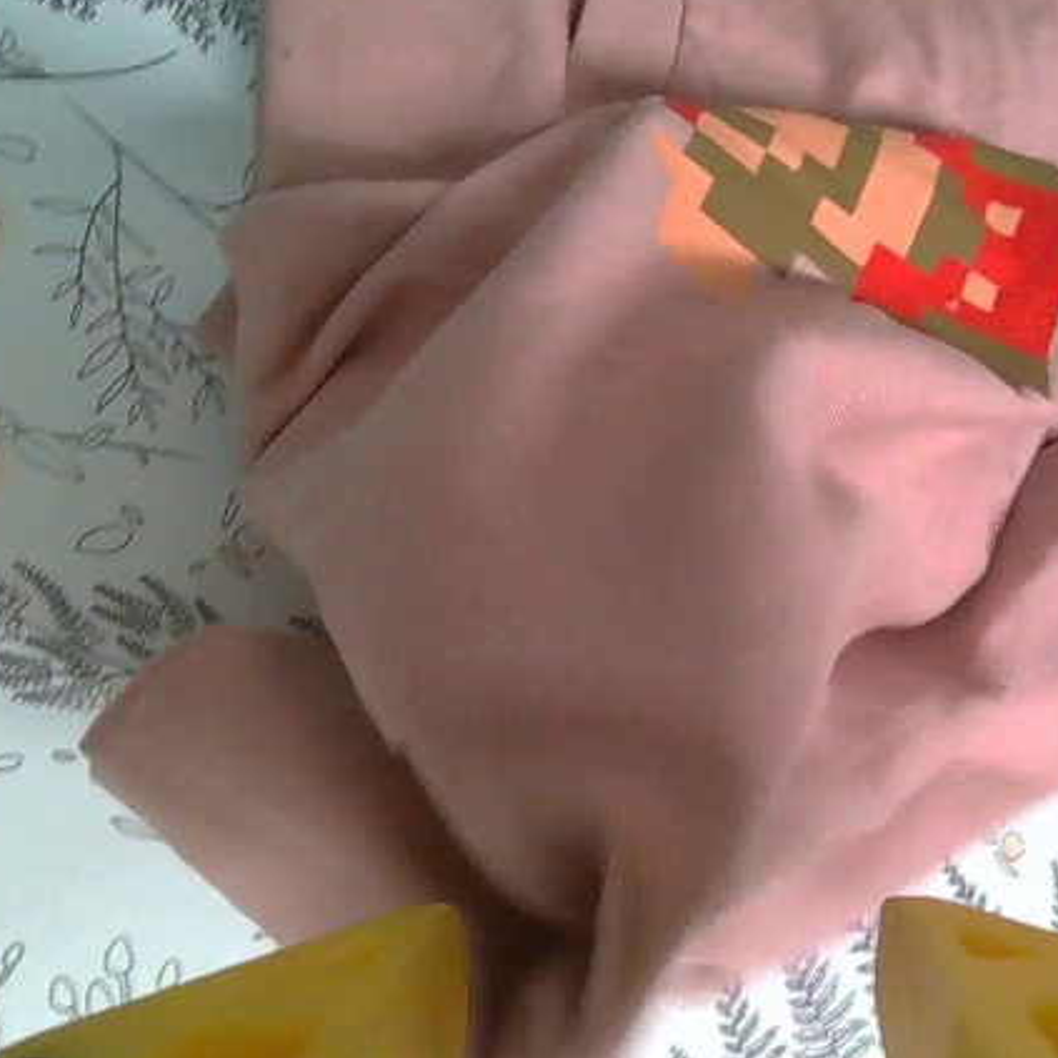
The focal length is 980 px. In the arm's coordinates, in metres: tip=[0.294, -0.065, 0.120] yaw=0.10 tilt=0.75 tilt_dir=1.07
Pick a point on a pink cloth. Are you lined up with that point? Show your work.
Pink cloth: pixel (731, 596)
Spot straight below the gripper: (545, 892)
Gap right in the image ≈ 0.023 m
Gap up in the image ≈ 0.039 m
Image right, in the arm's axes = (cos(yaw), sin(yaw)) = (cos(0.10), sin(0.10)) = (0.995, 0.100)
Image up, in the arm's axes = (-sin(yaw), cos(yaw)) = (-0.100, 0.995)
Move = gap right × image right + gap up × image up = 0.023 × (0.995, 0.100) + 0.039 × (-0.100, 0.995) = (0.019, 0.041) m
New position = tip + move = (0.294, -0.065) + (0.019, 0.041) = (0.313, -0.024) m
Distance to move = √(0.019² + 0.041²) = 0.045 m
Lined up (within 0.02 m)? 0.045 ≥ 0.02, so no
